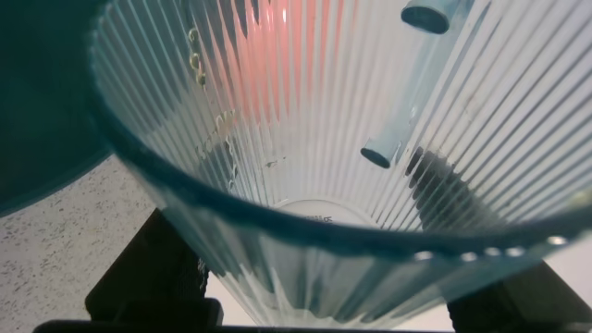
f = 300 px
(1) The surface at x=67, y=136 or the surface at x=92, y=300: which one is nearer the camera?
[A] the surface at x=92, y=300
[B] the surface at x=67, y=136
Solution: [A]
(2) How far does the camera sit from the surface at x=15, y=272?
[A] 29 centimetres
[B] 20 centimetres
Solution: [B]
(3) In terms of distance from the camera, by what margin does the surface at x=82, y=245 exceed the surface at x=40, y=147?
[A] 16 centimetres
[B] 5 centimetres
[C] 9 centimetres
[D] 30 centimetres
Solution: [A]
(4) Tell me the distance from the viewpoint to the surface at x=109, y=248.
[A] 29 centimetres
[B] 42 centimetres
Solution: [A]
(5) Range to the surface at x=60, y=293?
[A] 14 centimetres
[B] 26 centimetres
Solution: [B]
